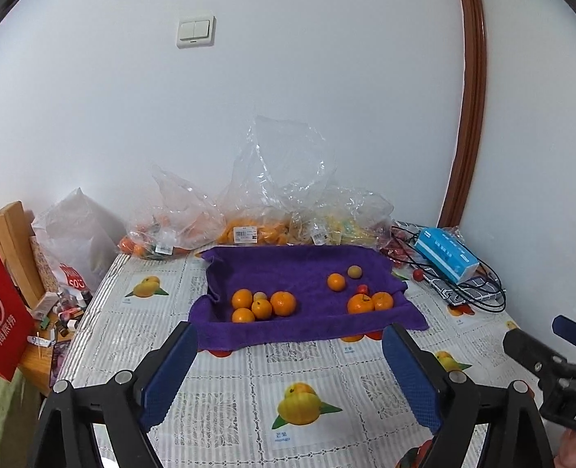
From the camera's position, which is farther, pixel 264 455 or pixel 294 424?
pixel 294 424

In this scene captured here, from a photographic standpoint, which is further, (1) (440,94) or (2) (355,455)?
(1) (440,94)

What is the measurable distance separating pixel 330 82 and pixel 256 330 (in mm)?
579

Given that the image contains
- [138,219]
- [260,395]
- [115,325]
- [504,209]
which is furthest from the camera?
[504,209]

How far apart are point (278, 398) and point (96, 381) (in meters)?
0.258

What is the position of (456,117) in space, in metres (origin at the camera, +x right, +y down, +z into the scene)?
(0.535, -0.391, 0.609)

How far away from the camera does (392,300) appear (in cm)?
39.4

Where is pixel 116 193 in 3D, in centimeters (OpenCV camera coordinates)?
(-47.6, -12.4, 57.8)

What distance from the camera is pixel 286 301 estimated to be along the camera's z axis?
380 mm

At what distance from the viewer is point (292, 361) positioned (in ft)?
1.035

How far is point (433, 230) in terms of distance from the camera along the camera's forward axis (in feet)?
1.822

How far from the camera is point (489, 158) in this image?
0.557 meters

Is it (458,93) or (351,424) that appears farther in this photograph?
(458,93)

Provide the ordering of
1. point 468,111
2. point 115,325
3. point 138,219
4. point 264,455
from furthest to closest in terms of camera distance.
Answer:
1. point 468,111
2. point 138,219
3. point 115,325
4. point 264,455

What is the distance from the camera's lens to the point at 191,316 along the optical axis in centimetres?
33.2

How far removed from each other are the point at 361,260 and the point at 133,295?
1.549 ft

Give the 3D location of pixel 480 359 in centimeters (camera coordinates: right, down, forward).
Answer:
(33.7, 20.8, 30.1)

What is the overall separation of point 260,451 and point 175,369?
0.705 ft

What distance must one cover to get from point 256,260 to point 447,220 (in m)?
0.657

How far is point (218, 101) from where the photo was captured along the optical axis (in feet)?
1.732

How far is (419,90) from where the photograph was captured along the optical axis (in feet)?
1.859

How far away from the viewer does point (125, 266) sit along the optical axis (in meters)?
0.465

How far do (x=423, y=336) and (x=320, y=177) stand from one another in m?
0.355
